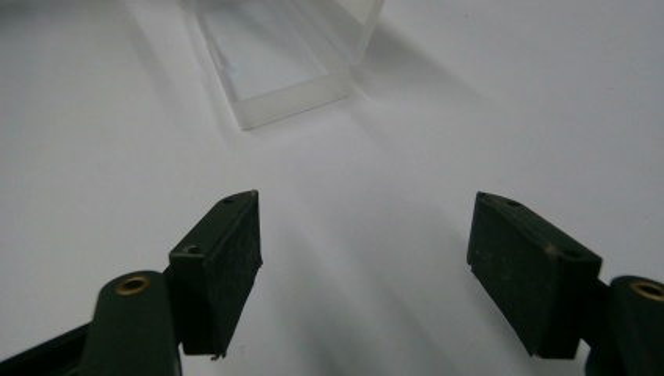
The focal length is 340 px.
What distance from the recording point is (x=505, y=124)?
183mm

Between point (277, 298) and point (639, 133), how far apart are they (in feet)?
0.645

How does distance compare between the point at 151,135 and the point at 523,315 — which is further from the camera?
the point at 151,135

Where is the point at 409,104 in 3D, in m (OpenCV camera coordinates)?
(0.046, -0.049, 0.199)

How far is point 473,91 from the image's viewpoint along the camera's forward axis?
0.202 meters

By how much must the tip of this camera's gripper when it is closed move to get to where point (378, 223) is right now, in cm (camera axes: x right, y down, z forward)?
(1.2, 0.9, 3.8)

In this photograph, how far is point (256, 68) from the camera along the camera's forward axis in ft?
0.764

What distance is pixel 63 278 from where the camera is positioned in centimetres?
14.5

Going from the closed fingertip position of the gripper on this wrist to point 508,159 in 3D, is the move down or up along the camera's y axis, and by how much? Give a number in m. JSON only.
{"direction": "up", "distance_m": 0.021}

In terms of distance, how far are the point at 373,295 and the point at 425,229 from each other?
37 mm

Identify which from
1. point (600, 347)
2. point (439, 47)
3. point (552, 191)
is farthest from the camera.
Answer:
point (439, 47)

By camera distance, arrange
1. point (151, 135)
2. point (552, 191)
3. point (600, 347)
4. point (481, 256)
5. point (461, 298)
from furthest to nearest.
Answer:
point (151, 135), point (552, 191), point (461, 298), point (481, 256), point (600, 347)

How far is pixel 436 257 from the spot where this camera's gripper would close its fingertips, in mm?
48

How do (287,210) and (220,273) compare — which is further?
(287,210)

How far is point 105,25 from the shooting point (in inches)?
11.52

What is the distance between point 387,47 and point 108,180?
0.192 m

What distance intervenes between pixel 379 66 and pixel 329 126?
64mm

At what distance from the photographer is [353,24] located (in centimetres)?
19.7

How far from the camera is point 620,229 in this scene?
0.462 ft

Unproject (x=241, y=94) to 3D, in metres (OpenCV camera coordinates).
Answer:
(-0.057, -0.059, 0.216)

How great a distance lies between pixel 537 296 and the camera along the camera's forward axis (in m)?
0.071

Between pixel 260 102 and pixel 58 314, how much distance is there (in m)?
0.131

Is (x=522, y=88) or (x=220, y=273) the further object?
(x=522, y=88)

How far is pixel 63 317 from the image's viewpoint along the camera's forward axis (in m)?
0.134

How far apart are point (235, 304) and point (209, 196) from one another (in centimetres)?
9.7

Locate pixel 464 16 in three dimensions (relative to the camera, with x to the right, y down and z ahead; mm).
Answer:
(101, -130, 257)

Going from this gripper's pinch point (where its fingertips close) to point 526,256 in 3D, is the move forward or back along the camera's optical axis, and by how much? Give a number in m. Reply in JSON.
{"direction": "back", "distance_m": 0.038}
